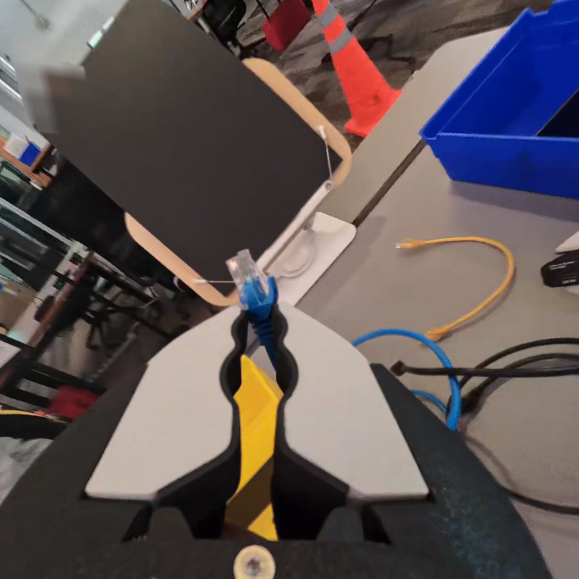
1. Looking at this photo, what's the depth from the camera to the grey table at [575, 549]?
Roughly 27.6 cm.
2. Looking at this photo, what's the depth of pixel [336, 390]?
Roughly 8.4 cm.
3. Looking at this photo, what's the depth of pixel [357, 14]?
Roughly 323.7 cm.
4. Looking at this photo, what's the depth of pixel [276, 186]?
Roughly 56.0 cm.
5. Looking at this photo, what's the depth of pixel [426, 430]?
Roughly 7.4 cm.
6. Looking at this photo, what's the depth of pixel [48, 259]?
Roughly 166.0 cm.
